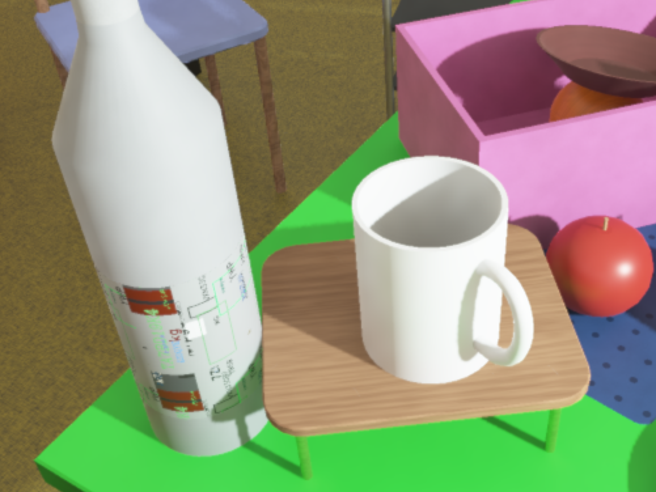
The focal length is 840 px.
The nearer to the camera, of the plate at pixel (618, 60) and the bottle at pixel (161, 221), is the bottle.
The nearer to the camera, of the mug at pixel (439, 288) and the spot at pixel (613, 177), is the mug at pixel (439, 288).
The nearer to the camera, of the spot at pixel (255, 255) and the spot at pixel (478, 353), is the spot at pixel (478, 353).
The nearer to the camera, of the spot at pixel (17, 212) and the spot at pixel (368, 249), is the spot at pixel (368, 249).
